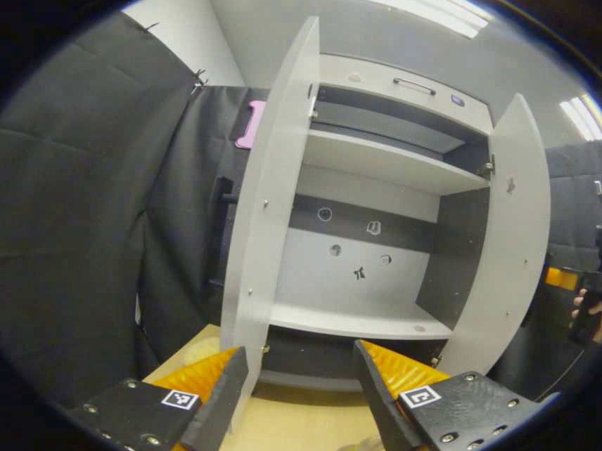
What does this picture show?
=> A gripper with orange-lined fingers faces a white and dark grey cabinet with open doors, with black cloth hanging to the left.
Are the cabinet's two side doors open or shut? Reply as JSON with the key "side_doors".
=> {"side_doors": "open"}
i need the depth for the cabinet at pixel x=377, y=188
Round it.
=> 71 cm.
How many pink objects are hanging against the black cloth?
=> There is one pink object against the black cloth.
